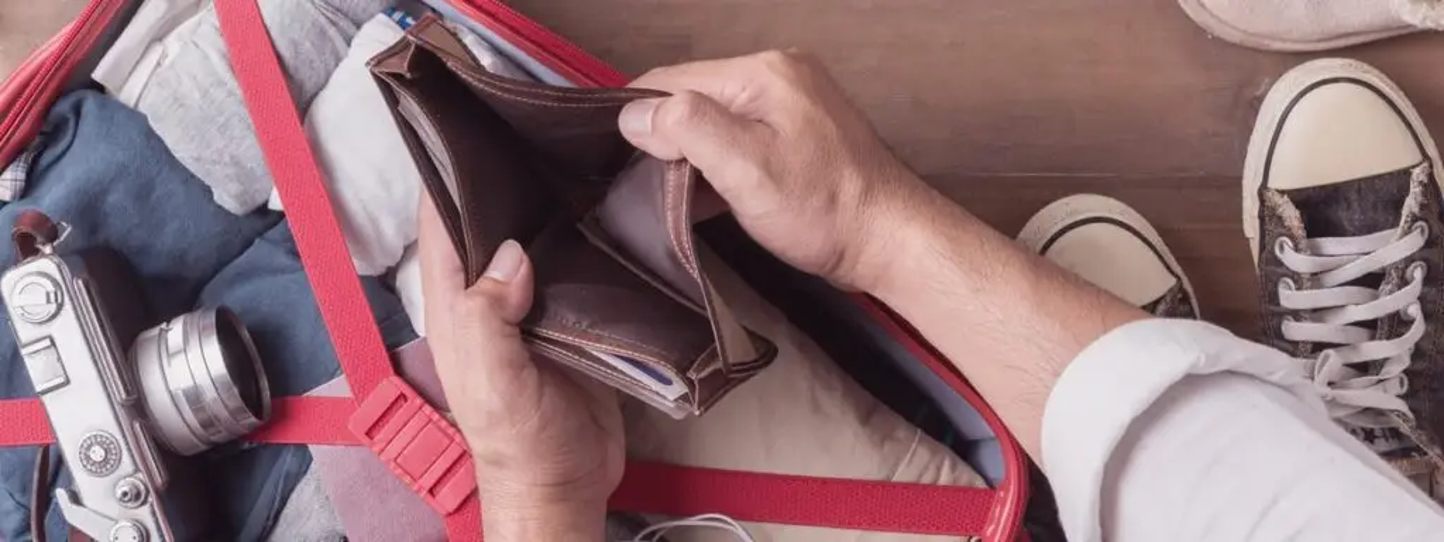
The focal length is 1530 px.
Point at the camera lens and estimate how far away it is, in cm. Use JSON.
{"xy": [200, 380], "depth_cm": 63.6}
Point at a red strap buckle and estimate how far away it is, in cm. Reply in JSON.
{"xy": [416, 443], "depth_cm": 65.2}
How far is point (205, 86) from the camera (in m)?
0.693
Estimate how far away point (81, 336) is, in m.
0.627
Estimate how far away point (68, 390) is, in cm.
62.7
